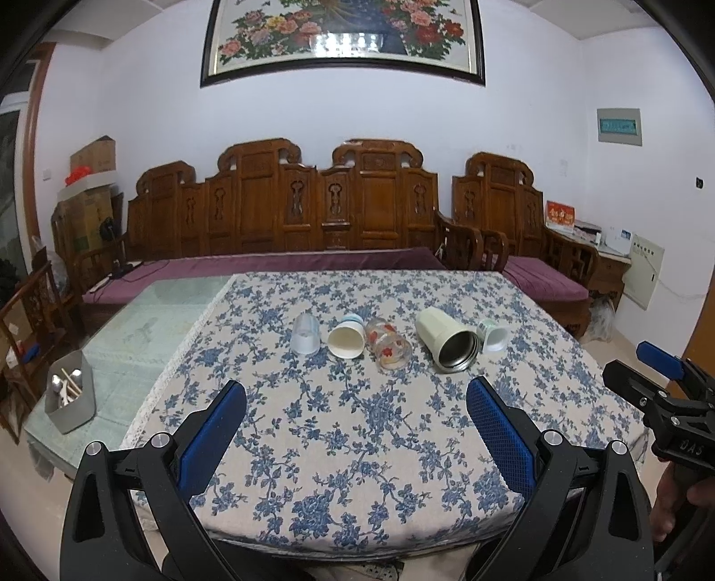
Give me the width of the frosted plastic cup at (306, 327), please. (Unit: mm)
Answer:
54 mm
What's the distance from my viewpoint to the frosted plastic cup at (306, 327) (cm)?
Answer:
52.6 cm
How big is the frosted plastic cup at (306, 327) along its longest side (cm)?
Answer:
8.7 cm
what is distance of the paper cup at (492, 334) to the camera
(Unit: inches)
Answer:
20.7 in
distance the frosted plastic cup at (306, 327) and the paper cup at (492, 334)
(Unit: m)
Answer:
0.383 m
